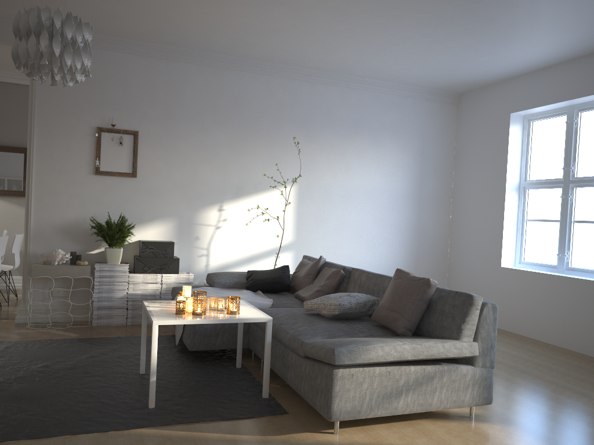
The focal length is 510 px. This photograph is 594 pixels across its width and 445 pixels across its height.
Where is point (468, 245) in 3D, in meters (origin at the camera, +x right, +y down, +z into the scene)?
(2.09, 0.19, 6.28)

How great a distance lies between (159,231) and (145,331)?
1941 mm

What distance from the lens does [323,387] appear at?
2.67 meters

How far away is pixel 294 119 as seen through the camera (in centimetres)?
578

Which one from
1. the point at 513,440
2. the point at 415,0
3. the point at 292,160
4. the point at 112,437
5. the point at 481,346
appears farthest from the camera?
the point at 292,160

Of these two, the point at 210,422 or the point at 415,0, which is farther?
the point at 415,0

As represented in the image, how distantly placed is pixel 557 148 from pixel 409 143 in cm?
166

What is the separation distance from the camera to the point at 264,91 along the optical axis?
564cm

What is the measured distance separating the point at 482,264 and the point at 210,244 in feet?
10.4

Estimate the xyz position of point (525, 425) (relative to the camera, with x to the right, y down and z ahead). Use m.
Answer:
(1.32, 1.12, 2.97)

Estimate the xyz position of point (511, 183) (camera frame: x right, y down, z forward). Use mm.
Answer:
(2400, -523, 5760)

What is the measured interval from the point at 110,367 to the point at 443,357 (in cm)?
229

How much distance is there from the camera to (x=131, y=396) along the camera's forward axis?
122 inches

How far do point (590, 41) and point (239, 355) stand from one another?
399cm

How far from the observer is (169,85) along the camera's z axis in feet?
17.3

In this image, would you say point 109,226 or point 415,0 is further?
point 109,226

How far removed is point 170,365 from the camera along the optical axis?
373 centimetres

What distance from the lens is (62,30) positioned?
245 centimetres

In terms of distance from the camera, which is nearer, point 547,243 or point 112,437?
point 112,437

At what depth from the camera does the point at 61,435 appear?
252 centimetres

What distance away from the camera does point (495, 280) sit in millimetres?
5837

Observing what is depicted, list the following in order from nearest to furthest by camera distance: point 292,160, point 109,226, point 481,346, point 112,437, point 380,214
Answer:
point 112,437
point 481,346
point 109,226
point 292,160
point 380,214

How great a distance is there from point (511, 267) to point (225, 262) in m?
3.17
